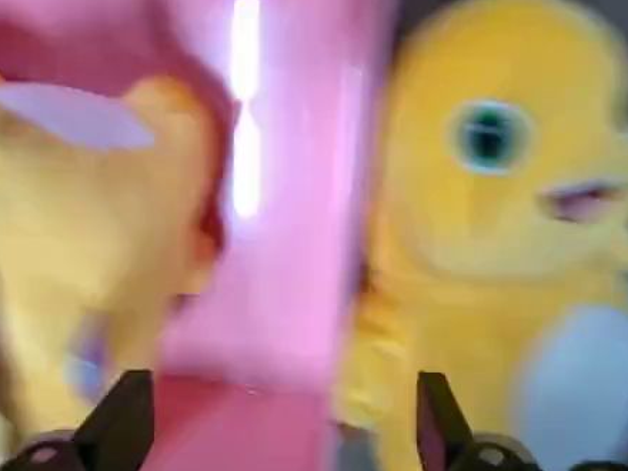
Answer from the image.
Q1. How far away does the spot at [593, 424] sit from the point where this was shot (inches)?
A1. 9.3in

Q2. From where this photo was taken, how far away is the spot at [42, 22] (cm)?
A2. 27.7cm

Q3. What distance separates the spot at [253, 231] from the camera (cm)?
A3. 32.9cm

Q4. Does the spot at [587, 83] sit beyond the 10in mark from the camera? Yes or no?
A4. No

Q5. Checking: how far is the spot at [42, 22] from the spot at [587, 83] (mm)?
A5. 256mm

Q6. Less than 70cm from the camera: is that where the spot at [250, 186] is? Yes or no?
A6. Yes

